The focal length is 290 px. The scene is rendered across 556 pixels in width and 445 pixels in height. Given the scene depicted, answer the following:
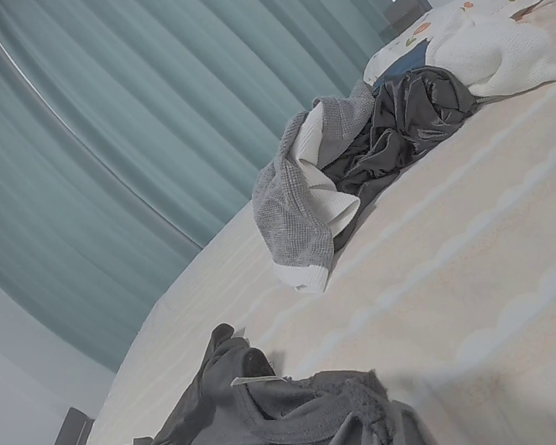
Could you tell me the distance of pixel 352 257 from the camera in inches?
10.58

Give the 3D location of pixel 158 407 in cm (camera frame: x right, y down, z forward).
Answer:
(-22.1, 29.6, 43.5)

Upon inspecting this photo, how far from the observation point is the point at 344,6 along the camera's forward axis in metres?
1.281

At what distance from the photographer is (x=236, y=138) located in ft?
5.167

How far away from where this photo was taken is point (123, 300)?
2042mm

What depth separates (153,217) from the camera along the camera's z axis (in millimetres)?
1774

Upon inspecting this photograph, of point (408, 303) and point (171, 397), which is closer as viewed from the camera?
point (408, 303)

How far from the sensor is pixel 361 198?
32.1 centimetres

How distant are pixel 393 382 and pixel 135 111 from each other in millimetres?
1787

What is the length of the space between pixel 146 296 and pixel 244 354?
6.684ft

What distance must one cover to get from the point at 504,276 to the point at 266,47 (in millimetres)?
1570

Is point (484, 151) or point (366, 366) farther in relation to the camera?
point (484, 151)

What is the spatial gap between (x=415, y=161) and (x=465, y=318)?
0.239 m

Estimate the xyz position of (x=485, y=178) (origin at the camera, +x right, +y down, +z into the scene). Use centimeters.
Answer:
(16.4, -4.1, 19.1)

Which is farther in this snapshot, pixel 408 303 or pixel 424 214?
pixel 424 214

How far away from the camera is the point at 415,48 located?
0.356 metres

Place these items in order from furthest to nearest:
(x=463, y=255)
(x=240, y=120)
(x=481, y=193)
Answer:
1. (x=240, y=120)
2. (x=481, y=193)
3. (x=463, y=255)

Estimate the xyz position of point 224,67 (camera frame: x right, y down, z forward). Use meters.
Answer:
(-0.304, -0.780, 1.435)

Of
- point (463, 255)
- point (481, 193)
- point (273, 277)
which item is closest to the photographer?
point (463, 255)

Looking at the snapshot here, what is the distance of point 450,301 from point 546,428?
90 millimetres

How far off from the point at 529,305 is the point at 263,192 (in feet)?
1.101

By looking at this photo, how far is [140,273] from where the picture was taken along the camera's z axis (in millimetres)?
1940

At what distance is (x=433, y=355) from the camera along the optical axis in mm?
127
